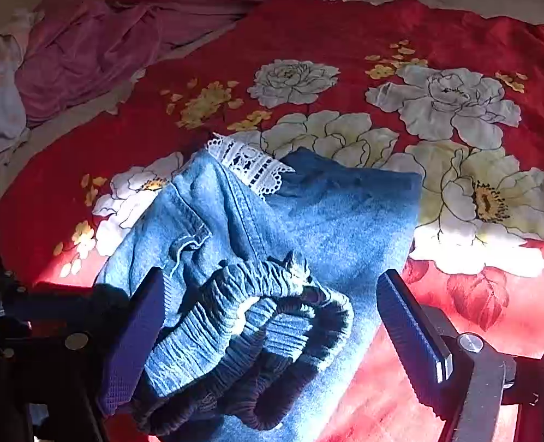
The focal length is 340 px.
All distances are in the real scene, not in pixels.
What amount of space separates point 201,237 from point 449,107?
0.27 m

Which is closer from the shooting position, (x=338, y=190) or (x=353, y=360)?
(x=353, y=360)

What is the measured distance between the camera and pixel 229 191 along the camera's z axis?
218 mm

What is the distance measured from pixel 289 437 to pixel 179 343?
82 mm

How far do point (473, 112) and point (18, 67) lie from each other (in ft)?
2.83

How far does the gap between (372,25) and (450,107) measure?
28.3 cm

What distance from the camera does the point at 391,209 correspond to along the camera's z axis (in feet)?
0.66

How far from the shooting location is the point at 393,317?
0.10 m

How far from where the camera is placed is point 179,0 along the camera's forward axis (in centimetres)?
61.3

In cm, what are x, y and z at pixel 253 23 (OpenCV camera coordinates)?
(-3.7, -40.1, 59.8)

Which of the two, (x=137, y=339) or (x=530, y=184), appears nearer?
(x=137, y=339)

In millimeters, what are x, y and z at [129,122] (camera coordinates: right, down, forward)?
(-202, -135, 428)

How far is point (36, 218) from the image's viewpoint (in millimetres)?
341

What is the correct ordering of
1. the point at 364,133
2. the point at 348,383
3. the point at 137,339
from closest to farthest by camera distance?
the point at 137,339 → the point at 348,383 → the point at 364,133

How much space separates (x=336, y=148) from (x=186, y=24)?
0.59 metres

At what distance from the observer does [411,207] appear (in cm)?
20.2

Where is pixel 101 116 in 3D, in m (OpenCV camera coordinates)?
(-0.274, -0.161, 0.467)

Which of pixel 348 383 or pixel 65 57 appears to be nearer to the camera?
pixel 348 383

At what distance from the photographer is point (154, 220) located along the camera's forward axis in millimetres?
220

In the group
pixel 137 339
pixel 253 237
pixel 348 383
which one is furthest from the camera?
pixel 253 237

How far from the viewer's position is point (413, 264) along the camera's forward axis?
0.20 meters

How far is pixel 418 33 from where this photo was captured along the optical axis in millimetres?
427

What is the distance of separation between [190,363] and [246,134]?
253mm
